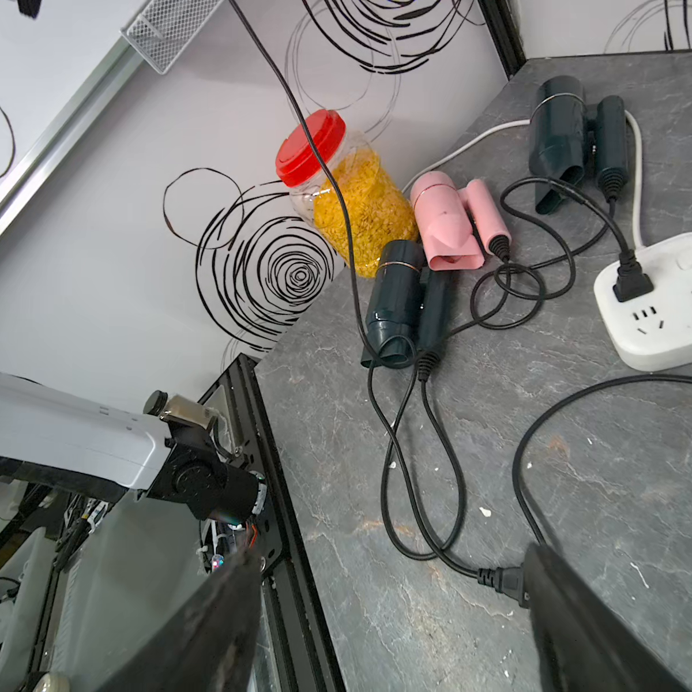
In a list sorted by decreasing x-coordinate, would an object exactly at the image centre come before or after the black plug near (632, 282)?
after
Would the black plug sit on the right once the photo is rotated through 180 degrees?
no
